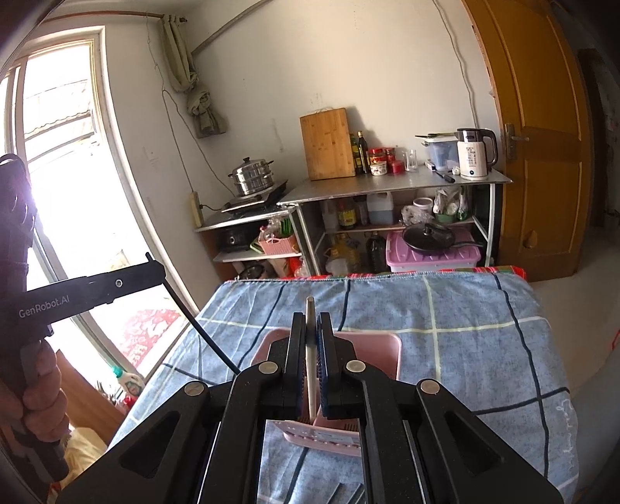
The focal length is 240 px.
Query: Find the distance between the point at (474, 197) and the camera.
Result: around 119 cm
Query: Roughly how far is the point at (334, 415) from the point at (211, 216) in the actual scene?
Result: around 168 cm
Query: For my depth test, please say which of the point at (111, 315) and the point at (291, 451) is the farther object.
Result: the point at (111, 315)
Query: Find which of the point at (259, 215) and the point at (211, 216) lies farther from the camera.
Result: the point at (211, 216)
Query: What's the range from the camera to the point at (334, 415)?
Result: around 7 cm
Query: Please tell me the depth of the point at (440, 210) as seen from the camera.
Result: around 125 cm
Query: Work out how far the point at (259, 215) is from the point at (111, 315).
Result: around 261 cm
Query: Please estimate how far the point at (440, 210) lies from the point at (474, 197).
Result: around 27 cm
